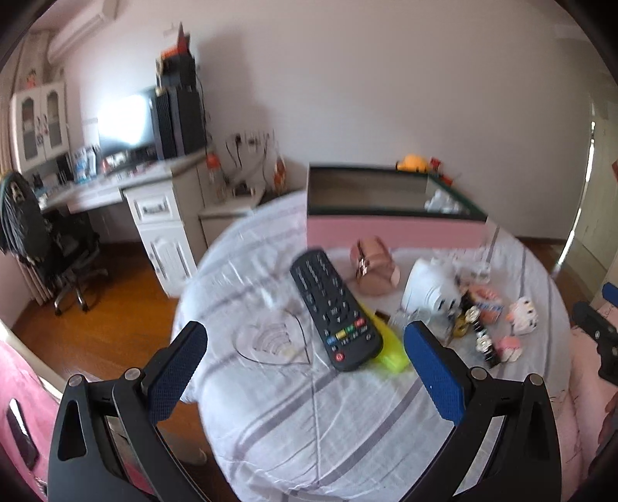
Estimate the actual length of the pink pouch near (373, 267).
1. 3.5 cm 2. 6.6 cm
2
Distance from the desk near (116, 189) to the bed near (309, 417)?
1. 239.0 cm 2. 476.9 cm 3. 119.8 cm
3
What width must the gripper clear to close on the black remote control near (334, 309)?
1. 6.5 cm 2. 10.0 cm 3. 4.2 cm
3
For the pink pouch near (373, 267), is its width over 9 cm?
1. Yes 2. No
2
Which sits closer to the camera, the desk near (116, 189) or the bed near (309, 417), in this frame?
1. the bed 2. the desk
1
